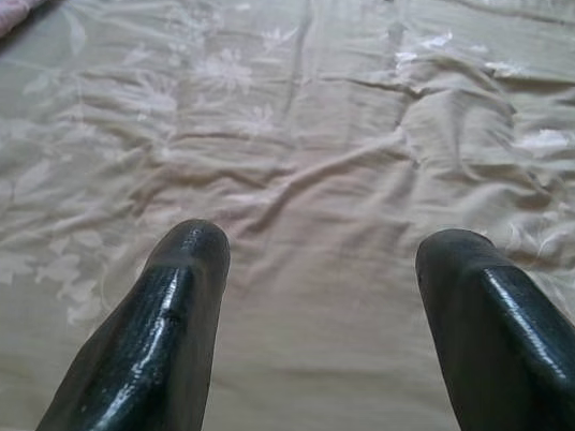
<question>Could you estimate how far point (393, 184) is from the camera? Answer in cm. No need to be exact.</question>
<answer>48 centimetres</answer>
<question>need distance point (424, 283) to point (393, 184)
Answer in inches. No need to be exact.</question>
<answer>15 inches</answer>
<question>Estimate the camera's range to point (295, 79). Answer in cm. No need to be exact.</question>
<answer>58 centimetres</answer>
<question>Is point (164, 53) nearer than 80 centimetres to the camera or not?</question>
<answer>yes</answer>
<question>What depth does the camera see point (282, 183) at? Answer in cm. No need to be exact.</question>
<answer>46 centimetres</answer>
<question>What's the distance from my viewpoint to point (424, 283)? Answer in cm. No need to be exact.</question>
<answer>10 centimetres</answer>
